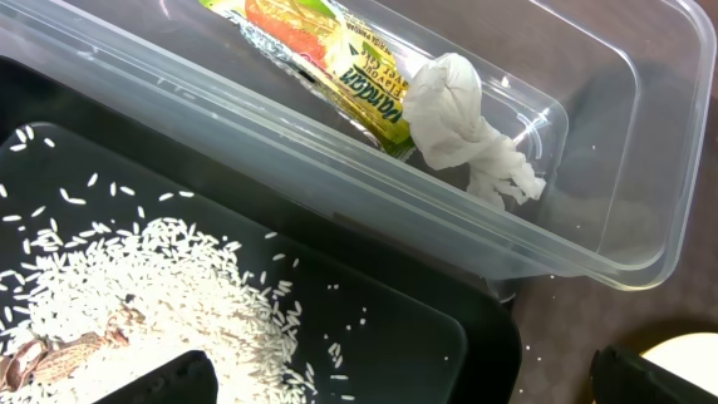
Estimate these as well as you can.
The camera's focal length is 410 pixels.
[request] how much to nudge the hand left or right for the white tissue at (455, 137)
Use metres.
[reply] 0.026 metres to the right
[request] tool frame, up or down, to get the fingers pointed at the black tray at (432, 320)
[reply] down
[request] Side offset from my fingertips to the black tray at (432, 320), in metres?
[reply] 0.018 metres to the right
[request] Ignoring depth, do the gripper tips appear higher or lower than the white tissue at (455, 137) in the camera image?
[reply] lower
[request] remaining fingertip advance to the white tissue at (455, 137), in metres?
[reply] 0.121 metres
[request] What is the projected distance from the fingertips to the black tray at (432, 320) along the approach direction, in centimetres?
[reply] 10.4 centimetres
